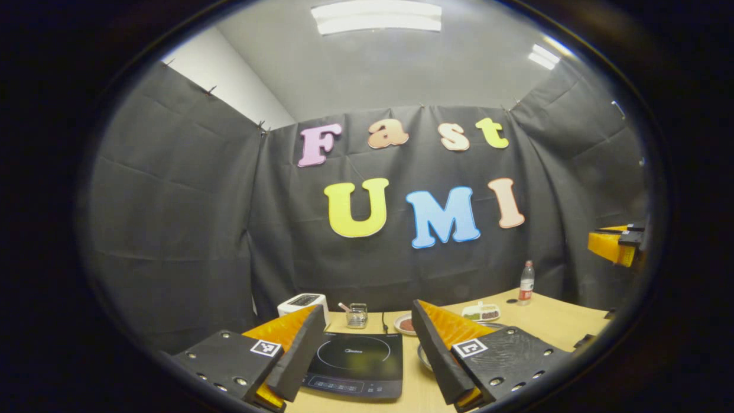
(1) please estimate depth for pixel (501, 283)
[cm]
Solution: 76.6 centimetres.
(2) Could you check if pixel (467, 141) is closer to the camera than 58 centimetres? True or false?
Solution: False.
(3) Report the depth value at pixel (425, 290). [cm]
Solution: 85.4 centimetres.
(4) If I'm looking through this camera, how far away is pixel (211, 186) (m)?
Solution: 0.814 metres.
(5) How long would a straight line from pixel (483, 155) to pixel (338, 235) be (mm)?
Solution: 1039 millimetres.
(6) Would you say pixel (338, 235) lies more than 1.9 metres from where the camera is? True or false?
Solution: False.
